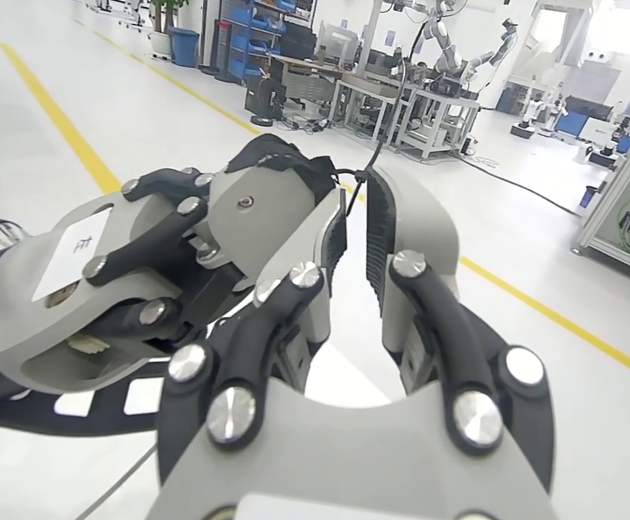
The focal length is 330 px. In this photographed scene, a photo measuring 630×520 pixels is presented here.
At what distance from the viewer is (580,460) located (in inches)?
49.07

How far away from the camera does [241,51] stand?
14.116 feet

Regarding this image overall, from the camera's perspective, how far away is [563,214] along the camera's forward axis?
3.18 metres

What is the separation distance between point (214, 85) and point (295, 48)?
1253mm

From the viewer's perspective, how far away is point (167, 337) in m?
0.12

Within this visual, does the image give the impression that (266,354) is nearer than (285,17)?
Yes

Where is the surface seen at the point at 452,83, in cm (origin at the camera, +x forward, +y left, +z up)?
(330.3, -162.8, 208.4)

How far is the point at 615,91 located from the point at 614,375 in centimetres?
595.6

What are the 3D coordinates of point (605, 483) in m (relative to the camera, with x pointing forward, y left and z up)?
(1.199, -1.020, -0.761)

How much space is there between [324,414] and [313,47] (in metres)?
4.78

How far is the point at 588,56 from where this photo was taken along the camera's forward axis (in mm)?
4594

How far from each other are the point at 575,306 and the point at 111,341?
2511 mm

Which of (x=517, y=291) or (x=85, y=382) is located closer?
(x=85, y=382)

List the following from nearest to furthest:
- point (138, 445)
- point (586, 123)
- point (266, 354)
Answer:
point (266, 354), point (138, 445), point (586, 123)

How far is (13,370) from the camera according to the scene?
0.400 feet

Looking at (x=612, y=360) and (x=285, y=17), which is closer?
(x=612, y=360)

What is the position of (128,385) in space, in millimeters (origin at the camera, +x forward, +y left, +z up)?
(205, 96, -62)

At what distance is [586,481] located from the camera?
1.20 m

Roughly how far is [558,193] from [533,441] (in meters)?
4.78

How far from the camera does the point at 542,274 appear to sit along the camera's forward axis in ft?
7.14

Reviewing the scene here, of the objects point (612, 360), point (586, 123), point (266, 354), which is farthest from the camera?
point (586, 123)

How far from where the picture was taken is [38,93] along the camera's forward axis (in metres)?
2.74
